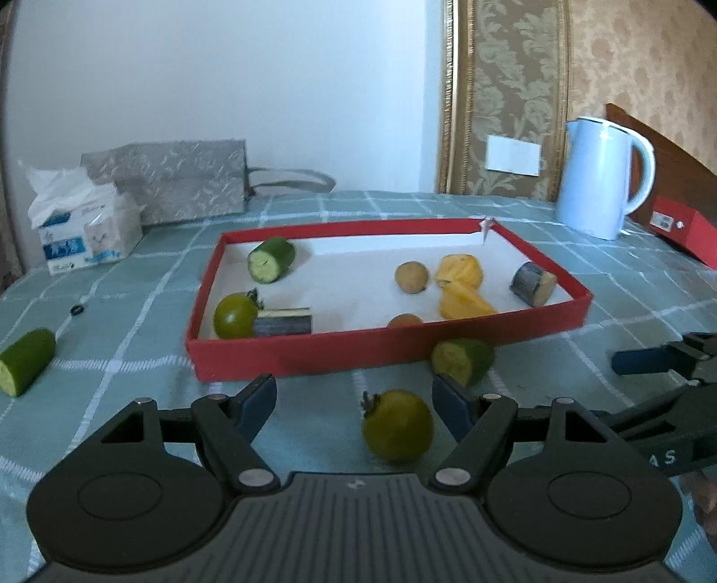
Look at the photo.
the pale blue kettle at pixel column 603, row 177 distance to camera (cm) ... 48.0
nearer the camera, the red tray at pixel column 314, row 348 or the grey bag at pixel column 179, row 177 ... red tray
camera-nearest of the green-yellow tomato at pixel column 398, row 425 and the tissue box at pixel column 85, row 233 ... green-yellow tomato
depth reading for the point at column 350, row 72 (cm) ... 66.1
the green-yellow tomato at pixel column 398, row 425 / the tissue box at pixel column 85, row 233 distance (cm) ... 41.4
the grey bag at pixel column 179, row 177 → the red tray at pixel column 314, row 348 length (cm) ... 40.8
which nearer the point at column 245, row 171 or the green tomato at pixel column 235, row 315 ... green tomato at pixel column 235, row 315
